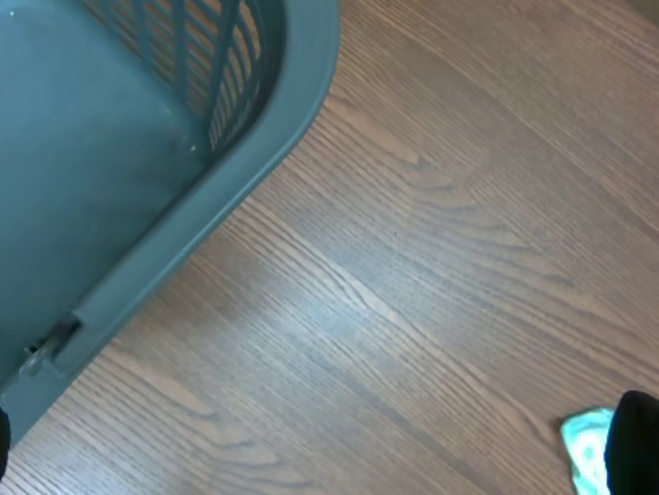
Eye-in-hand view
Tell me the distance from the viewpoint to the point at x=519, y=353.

49.5 cm

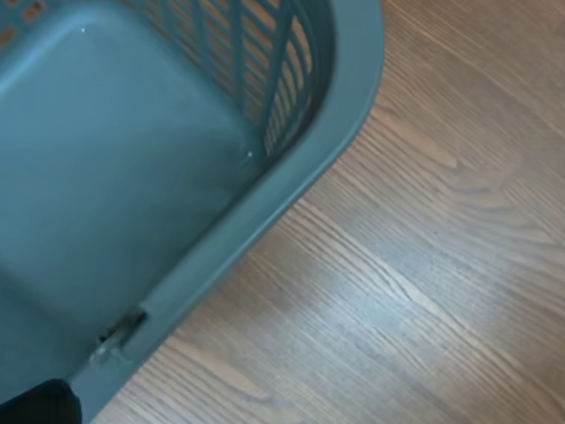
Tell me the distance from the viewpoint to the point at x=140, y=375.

44.8 cm

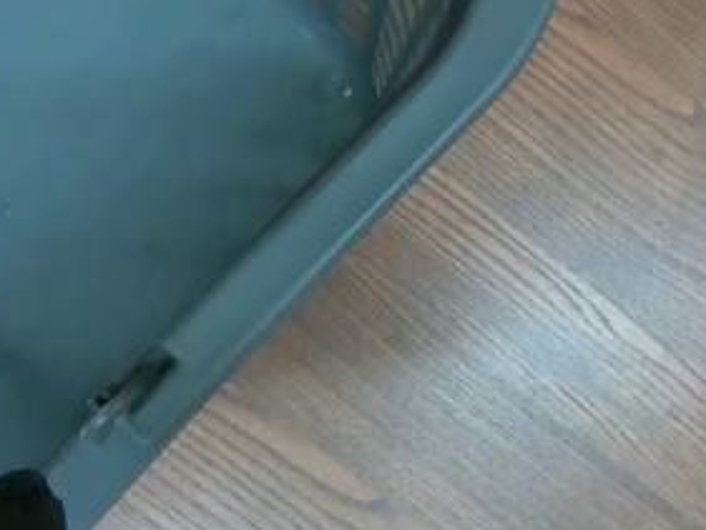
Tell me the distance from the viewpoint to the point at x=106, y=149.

46.4 cm

